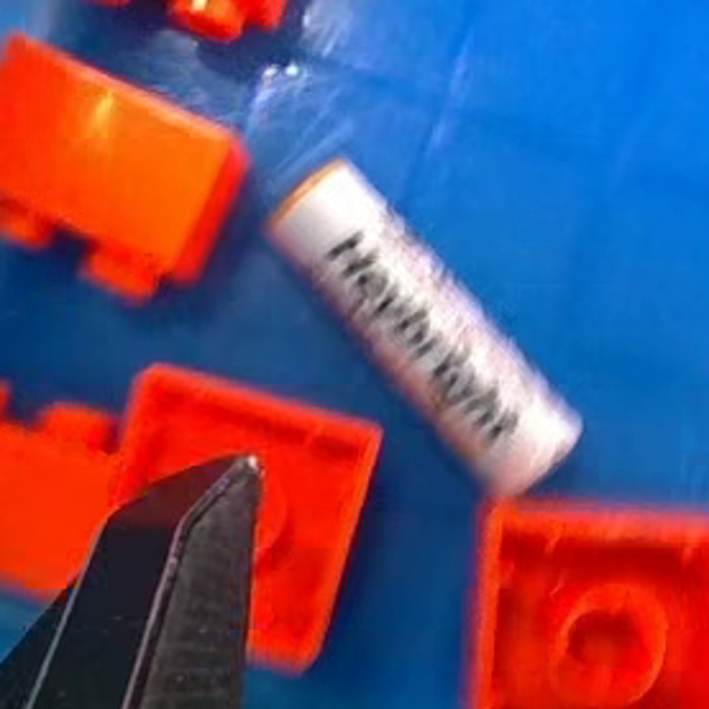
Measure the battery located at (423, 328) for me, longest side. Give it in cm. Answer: End to end, the battery located at (423, 328) spans about 5.2 centimetres.
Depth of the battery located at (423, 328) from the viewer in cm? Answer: The camera depth at the battery located at (423, 328) is 13.8 centimetres.
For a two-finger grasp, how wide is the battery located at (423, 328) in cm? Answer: Width-wise, the battery located at (423, 328) comes in at 1.5 centimetres.
